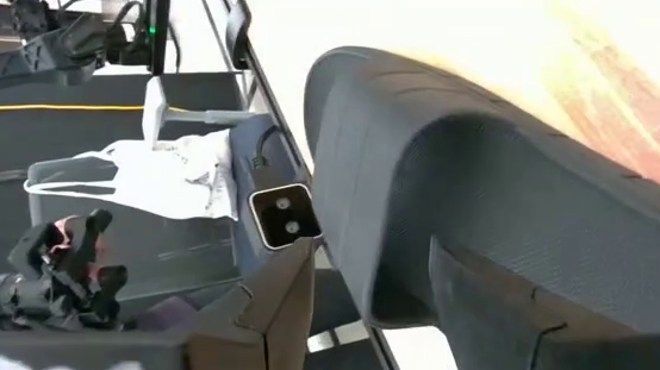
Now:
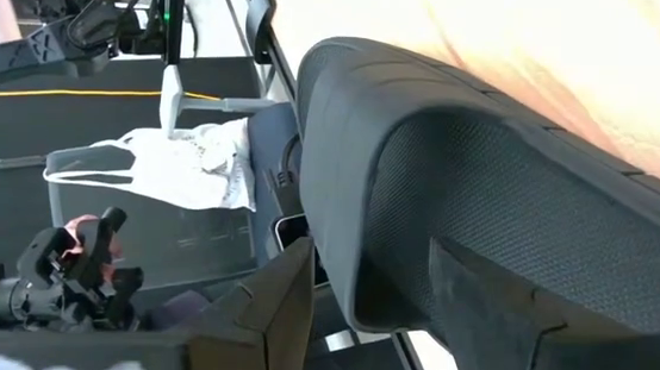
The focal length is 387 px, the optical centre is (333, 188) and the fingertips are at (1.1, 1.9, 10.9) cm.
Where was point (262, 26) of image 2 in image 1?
[239, 37]
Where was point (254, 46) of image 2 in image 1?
[233, 58]
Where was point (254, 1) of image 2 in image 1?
[232, 15]
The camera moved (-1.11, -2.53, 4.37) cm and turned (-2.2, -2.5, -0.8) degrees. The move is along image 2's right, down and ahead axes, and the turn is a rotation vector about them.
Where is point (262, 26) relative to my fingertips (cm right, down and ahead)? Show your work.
Same point in image 1: (239, 37)
Lens distortion: small
Corrected for the turn = (239, 37) rotated by (2.2, 2.5, 0.8) degrees = (258, 20)
Disparity in y = 20 - 26 = -6 px, too small to triangulate
Depth ≈ 29.4 cm
Right of the camera = (x - centre x) × depth / focal length = (262 - 333) × 29.4 / 387 = -5.4 cm
Down from the camera = (y - centre y) × depth / focal length = (26 - 188) × 29.4 / 387 = -12.3 cm
From the fingertips = (right, down, depth) - fingertips = (-5.4, -12.3, 29.4) - (1.1, 1.9, 10.9) = (-6.5, -14.2, 18.5) cm
If I closed now, would that point be between the fingertips? no
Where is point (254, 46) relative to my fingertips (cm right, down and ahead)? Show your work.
Same point in image 1: (233, 58)
Lens distortion: small
Corrected for the turn = (233, 58) rotated by (2.2, 2.5, 0.8) degrees = (252, 41)
Disparity in y = 41 - 46 = -5 px, too small to triangulate
Depth ≈ 31.0 cm
Right of the camera = (x - centre x) × depth / focal length = (254 - 333) × 31.0 / 387 = -6.3 cm
Down from the camera = (y - centre y) × depth / focal length = (46 - 188) × 31.0 / 387 = -11.4 cm
From the fingertips = (right, down, depth) - fingertips = (-6.3, -11.4, 31.0) - (1.1, 1.9, 10.9) = (-7.4, -13.3, 20.1) cm
If I closed now, would that point be between the fingertips? no
